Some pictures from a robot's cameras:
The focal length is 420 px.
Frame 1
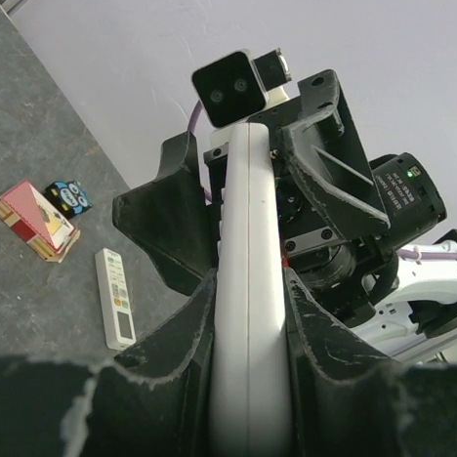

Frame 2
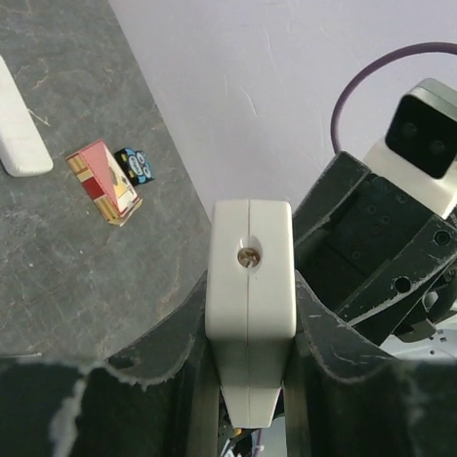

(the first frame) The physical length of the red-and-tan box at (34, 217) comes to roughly 4 inches.
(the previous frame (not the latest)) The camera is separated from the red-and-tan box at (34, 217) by 20 inches.
